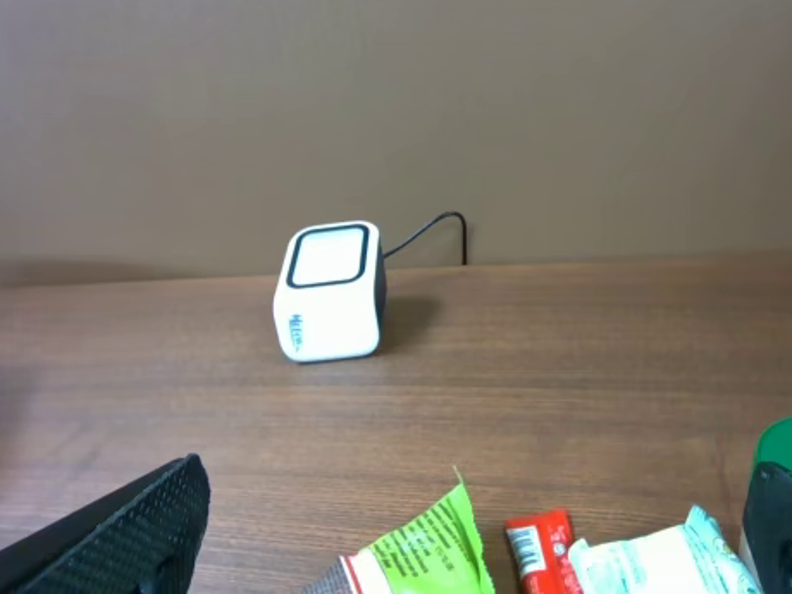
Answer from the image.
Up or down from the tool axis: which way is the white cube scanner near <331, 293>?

Down.

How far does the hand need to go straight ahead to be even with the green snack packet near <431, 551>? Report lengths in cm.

12 centimeters.

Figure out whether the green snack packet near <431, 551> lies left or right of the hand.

Left.

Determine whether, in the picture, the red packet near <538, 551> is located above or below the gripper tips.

Below.

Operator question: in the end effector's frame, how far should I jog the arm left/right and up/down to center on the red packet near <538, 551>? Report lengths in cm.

3 centimeters to the right, then 18 centimeters down.

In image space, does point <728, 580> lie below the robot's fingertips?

Yes.

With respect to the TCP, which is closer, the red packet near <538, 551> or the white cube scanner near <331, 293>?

The red packet.

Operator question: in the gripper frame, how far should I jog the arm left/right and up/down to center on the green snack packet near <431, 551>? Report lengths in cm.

2 centimeters to the left, then 16 centimeters down.

